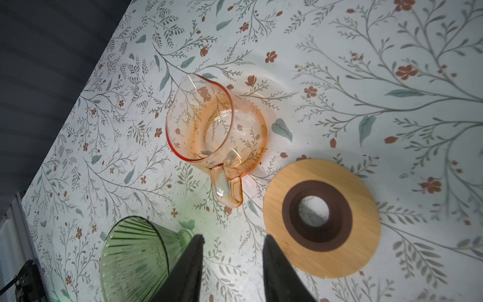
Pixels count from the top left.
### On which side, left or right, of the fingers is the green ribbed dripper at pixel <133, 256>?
left

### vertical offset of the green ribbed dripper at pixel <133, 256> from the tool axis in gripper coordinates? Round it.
down by 12 centimetres

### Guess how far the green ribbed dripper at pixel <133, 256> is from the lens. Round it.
21 centimetres

